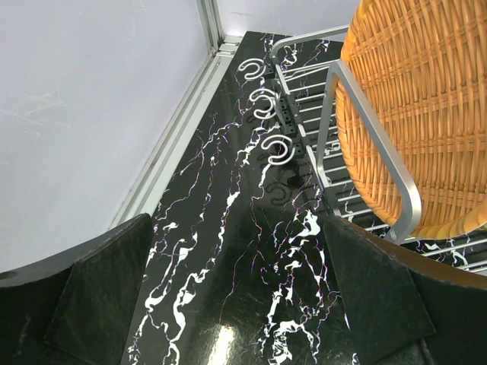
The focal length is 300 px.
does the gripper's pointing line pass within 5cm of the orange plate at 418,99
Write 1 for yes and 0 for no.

0

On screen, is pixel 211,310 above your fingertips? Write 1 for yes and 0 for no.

0

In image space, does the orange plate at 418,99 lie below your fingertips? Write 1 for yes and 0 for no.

0

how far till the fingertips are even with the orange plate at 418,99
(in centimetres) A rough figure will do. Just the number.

9

